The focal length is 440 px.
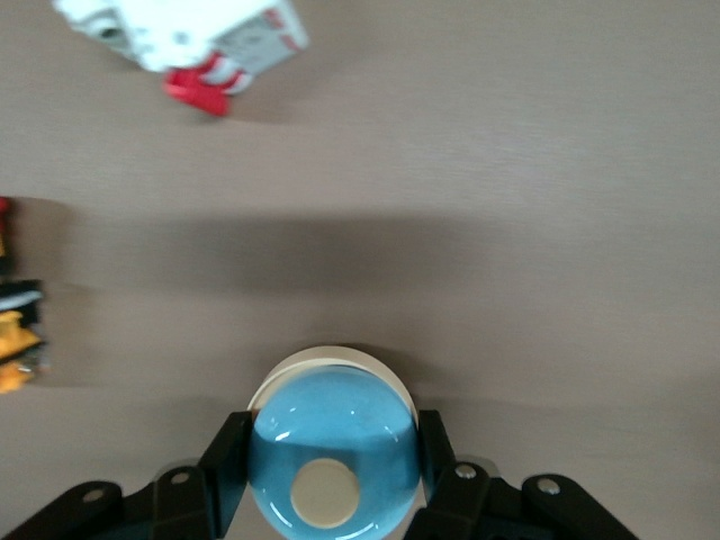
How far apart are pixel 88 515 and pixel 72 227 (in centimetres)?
11.6

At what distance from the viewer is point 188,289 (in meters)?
0.169

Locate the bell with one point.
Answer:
(332, 478)

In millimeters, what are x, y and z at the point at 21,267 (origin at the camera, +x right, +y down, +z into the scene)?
(-138, -2, 175)

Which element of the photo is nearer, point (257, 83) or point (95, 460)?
point (257, 83)

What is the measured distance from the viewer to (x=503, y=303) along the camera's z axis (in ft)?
0.512

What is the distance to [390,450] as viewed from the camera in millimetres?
127

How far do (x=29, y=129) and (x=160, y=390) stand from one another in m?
0.114

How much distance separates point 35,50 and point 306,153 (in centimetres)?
11.1

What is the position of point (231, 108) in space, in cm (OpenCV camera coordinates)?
(-4.8, -5.9, 15.8)

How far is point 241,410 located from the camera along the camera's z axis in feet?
0.567

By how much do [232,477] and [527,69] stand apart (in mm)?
161

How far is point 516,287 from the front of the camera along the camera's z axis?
15.5 centimetres

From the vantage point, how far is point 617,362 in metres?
0.154

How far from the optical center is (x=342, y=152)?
0.155 meters

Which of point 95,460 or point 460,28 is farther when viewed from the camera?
point 95,460

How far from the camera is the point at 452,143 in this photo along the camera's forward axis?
15.1 centimetres

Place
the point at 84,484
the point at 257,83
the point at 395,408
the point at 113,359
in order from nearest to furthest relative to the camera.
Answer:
the point at 84,484 < the point at 395,408 < the point at 257,83 < the point at 113,359
